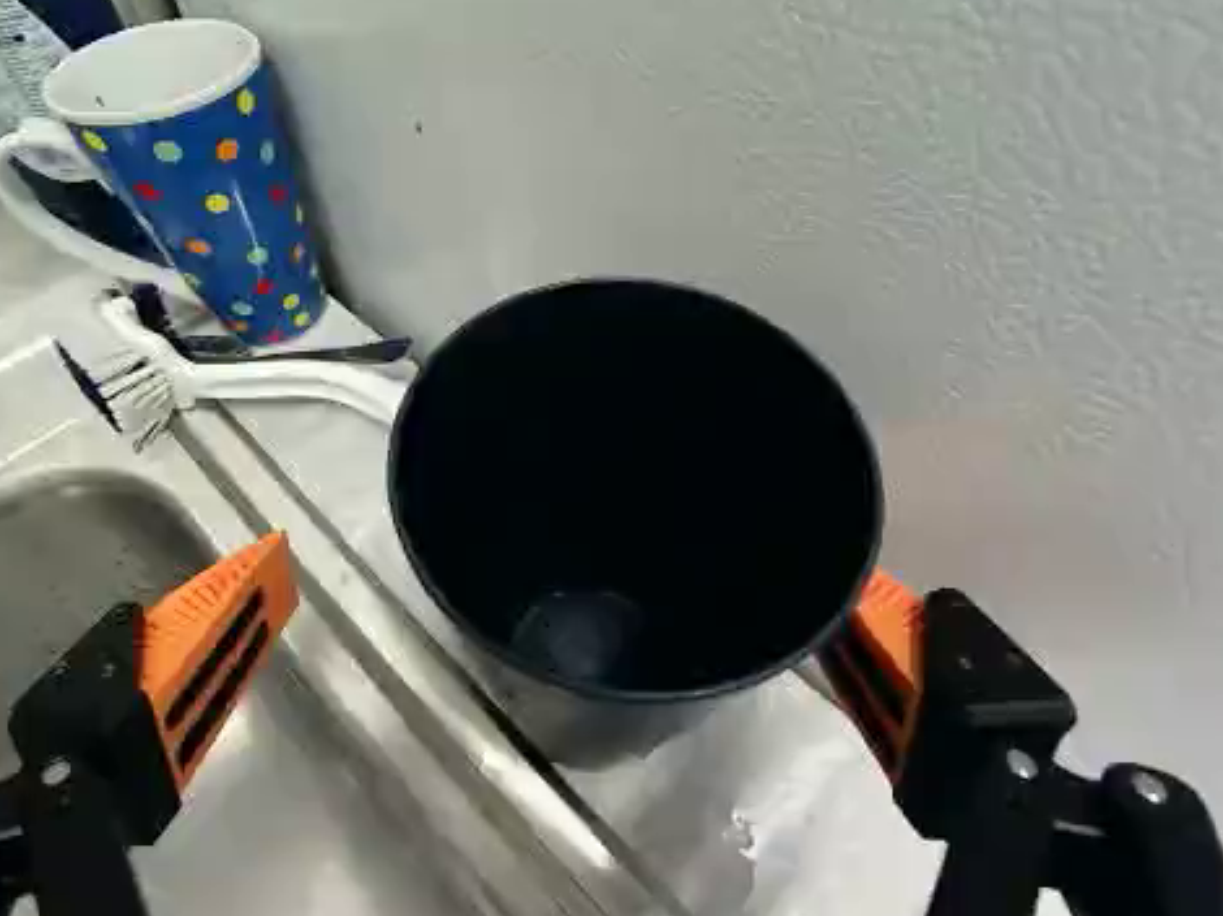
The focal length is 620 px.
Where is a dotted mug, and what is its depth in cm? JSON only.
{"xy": [162, 115], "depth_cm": 24.1}
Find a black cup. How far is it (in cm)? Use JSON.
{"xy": [638, 493], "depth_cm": 18.9}
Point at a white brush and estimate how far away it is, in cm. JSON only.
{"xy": [139, 383], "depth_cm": 29.4}
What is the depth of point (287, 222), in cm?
31.4
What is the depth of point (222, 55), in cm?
27.5
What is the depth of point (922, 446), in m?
0.148
